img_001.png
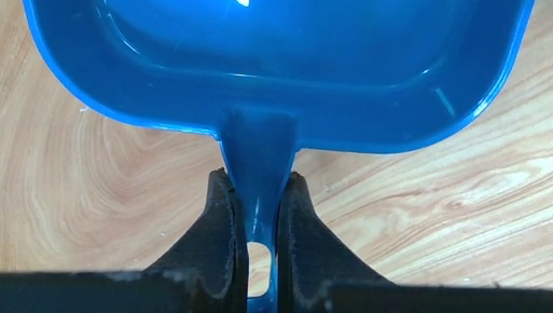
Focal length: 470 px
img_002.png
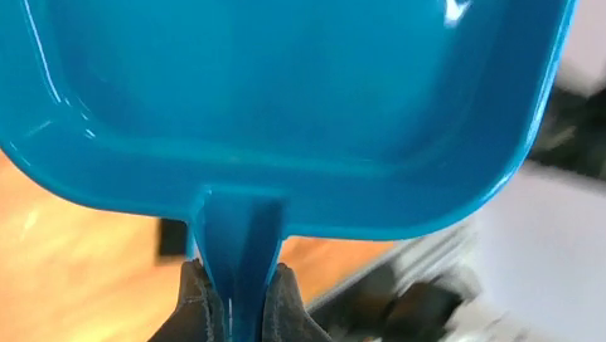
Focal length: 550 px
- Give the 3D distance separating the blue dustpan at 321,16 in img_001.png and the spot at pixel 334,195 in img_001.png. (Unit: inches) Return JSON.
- {"result_in": 3.2}
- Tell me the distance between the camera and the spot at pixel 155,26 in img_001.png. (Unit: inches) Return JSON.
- {"result_in": 5.1}
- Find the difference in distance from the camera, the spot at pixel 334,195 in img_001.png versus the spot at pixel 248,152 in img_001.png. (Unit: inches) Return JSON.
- {"result_in": 2.4}
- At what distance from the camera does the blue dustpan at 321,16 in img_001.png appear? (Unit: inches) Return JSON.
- {"result_in": 4.9}
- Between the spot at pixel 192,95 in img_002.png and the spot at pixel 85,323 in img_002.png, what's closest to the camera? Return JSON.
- {"result": "spot at pixel 192,95 in img_002.png"}
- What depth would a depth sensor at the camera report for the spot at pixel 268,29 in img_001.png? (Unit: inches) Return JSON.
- {"result_in": 5.0}
